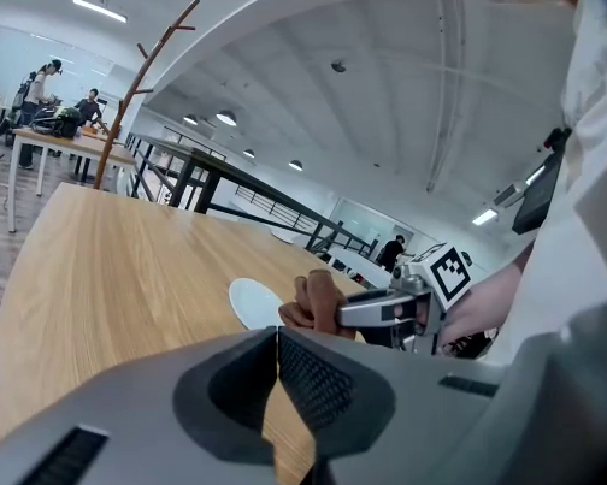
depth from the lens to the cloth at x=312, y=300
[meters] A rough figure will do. 0.20 m.
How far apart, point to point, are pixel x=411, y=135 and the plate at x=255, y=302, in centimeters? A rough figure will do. 464 cm.
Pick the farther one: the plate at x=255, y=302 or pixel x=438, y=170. Pixel x=438, y=170.
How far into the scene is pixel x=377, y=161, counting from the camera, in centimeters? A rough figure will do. 516 cm.
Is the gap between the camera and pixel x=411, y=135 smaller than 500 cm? Yes.
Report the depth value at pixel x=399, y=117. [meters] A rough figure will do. 3.07 m.
